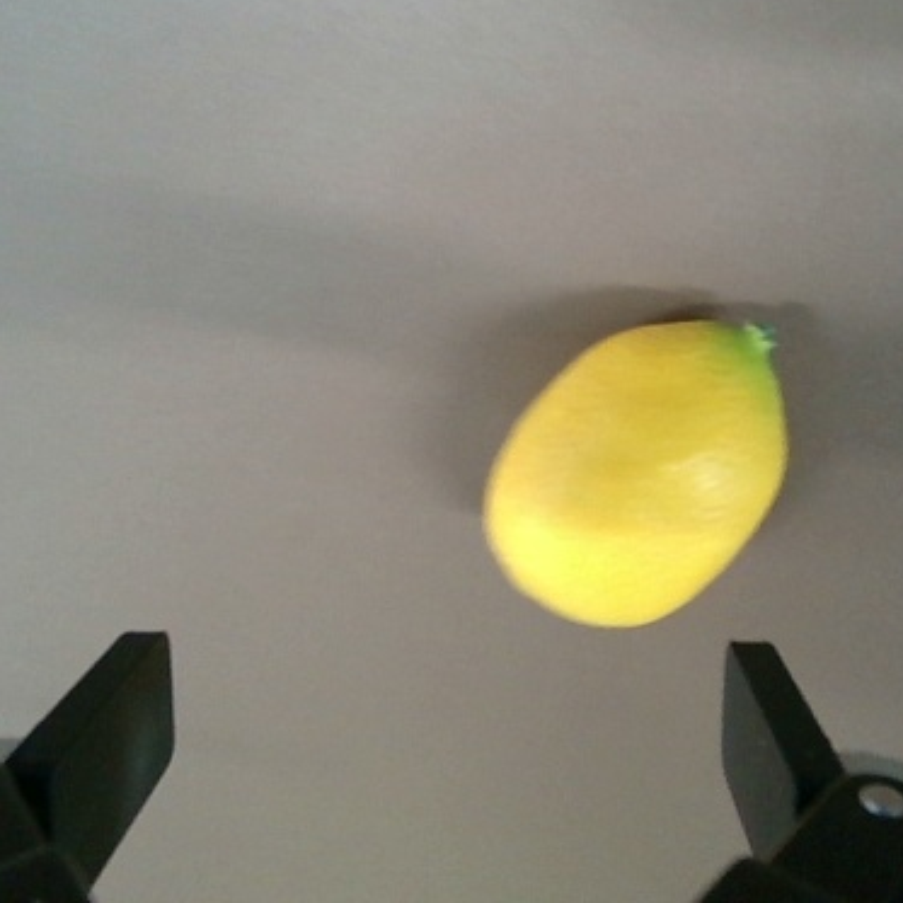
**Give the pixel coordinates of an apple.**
I don't see any apple in this image.

